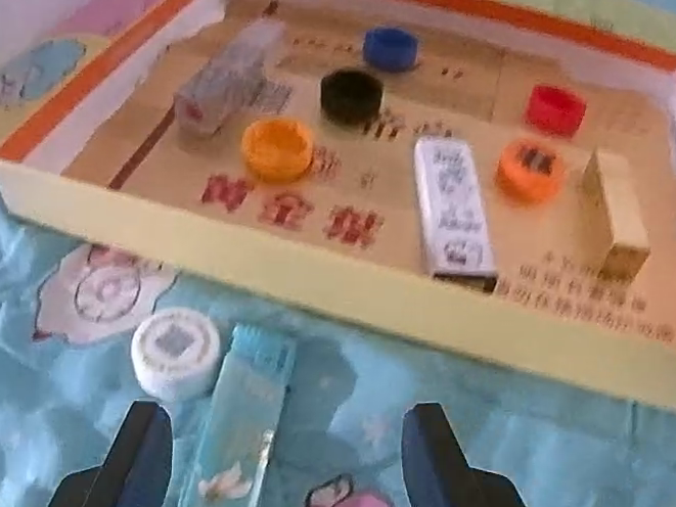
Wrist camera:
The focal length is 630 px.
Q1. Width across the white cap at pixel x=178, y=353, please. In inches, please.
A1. That'd be about 1.2 inches.

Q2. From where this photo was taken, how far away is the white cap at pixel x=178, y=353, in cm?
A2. That's 20.0 centimetres.

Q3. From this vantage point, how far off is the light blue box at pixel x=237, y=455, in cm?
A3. 17.8 centimetres, roughly.

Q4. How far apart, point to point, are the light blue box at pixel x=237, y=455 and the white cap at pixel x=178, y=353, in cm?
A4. It comes to 4.0 centimetres.

